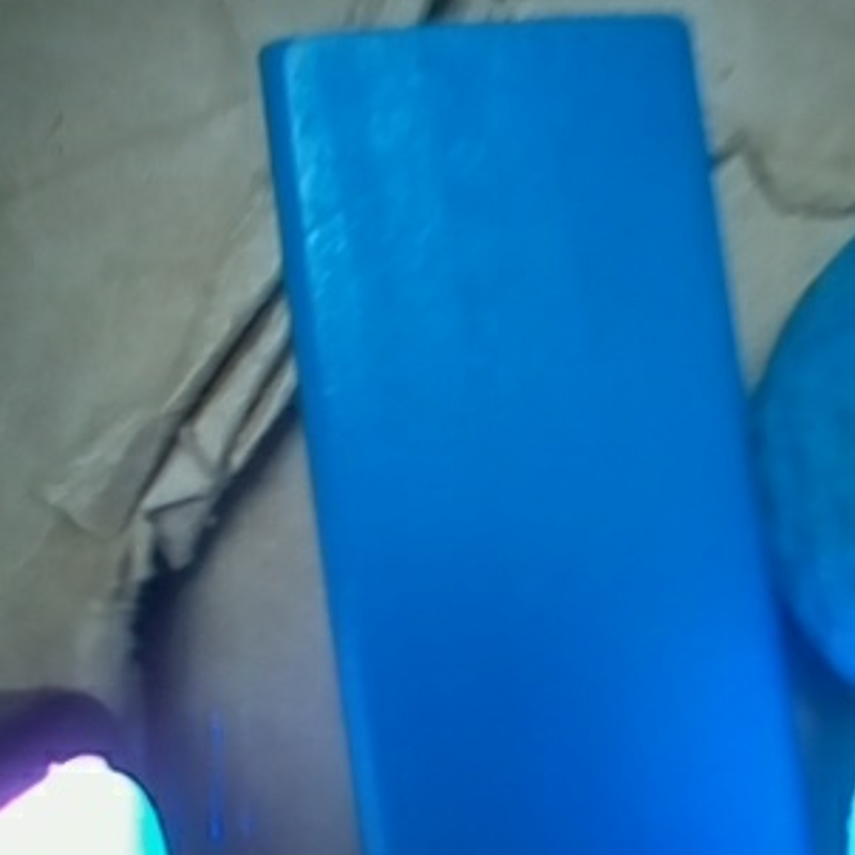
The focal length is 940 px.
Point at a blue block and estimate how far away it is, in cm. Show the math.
Pixel: (550, 610)
Endpoints: (319, 514), (745, 454)
Size in the image = sqrt((745 - 319)^2 + (514 - 454)^2) = 430 px
Actual size: about 2.7 cm
Depth = focal length * actual size / size in the image = 940 * 2.7 / 430 = 5.9 cm
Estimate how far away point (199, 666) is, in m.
0.075
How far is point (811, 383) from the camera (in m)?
0.067
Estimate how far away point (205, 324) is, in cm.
7.6
